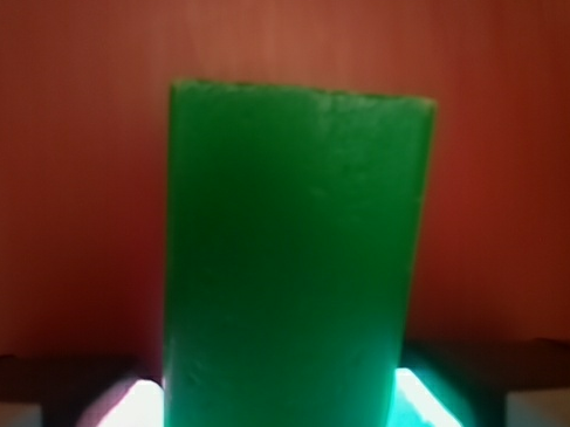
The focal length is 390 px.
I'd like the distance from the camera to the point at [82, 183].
About 3.3in.
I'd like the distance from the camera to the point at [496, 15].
About 3.5in.
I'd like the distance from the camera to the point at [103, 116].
About 3.2in.
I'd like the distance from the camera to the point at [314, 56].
About 3.4in.
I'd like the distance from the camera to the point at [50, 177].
About 3.2in.
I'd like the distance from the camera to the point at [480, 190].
About 3.6in.
